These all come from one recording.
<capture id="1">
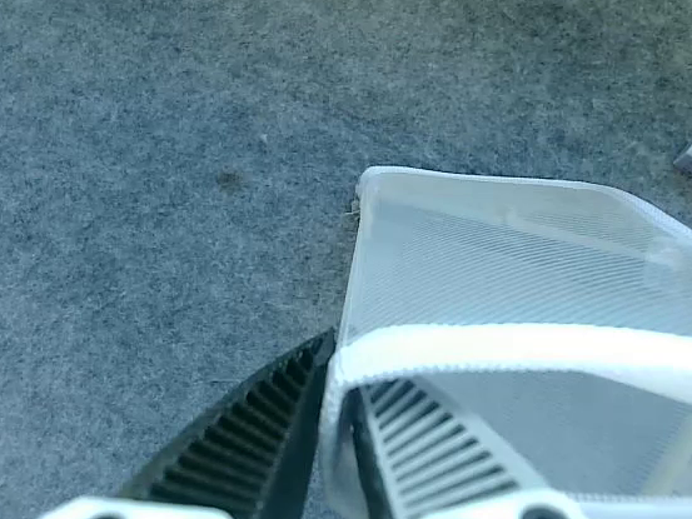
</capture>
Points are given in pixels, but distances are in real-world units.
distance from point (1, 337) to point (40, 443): 5.8 cm
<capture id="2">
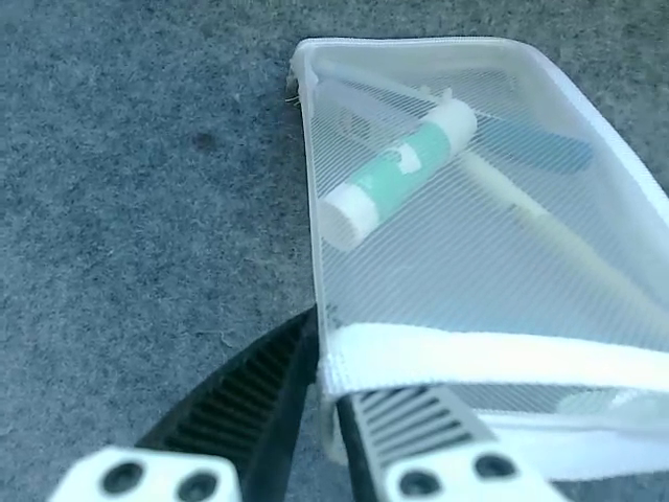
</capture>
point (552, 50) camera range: 25.0 cm
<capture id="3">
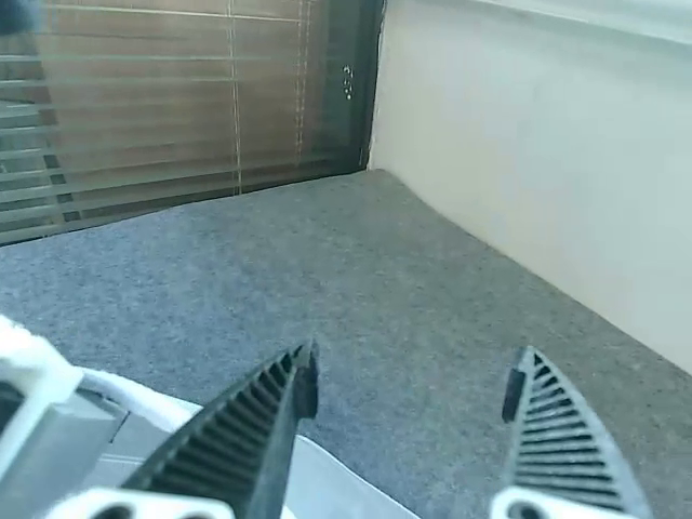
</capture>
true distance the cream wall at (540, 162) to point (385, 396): 27.8 cm
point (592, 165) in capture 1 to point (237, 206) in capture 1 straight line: 18.3 cm
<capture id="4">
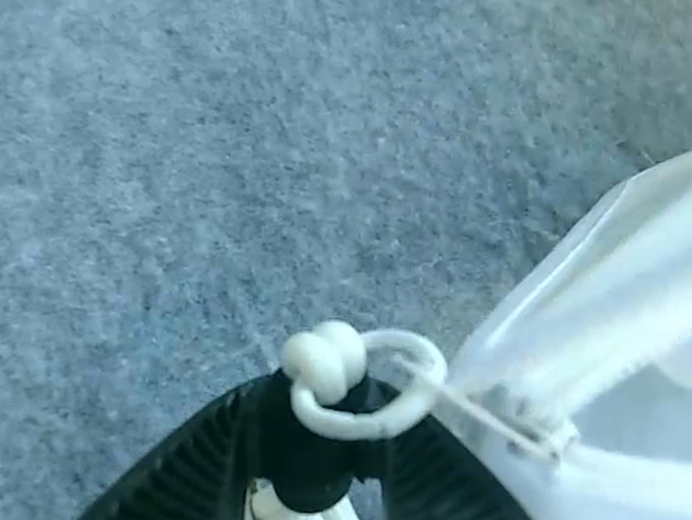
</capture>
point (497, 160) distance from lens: 23.0 cm
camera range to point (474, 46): 25.1 cm
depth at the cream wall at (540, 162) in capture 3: 47.8 cm
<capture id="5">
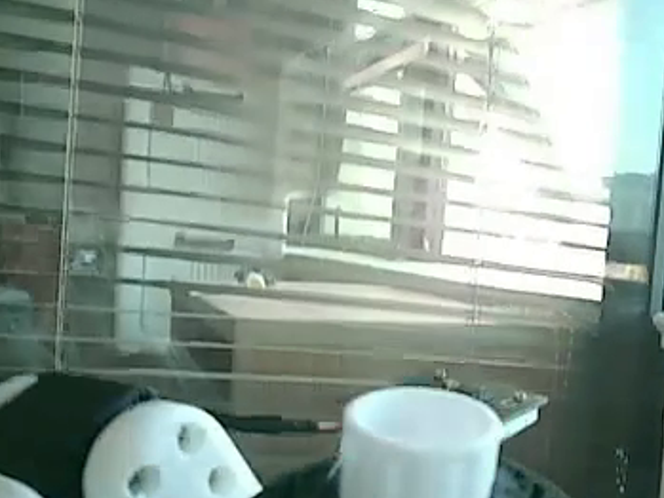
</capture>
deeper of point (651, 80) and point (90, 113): point (651, 80)
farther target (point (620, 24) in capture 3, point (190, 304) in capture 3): point (190, 304) in capture 3
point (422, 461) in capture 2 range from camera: 7.2 cm
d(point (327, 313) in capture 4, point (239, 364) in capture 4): 3.0 cm
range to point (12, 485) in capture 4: 14.5 cm
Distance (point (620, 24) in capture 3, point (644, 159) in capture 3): 10.7 cm
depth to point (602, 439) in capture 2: 11.5 cm
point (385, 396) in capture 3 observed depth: 36.3 cm
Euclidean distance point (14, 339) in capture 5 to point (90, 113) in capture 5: 16.3 cm
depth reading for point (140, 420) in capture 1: 27.8 cm
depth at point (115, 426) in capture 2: 24.8 cm
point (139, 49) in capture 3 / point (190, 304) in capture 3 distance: 28.7 cm
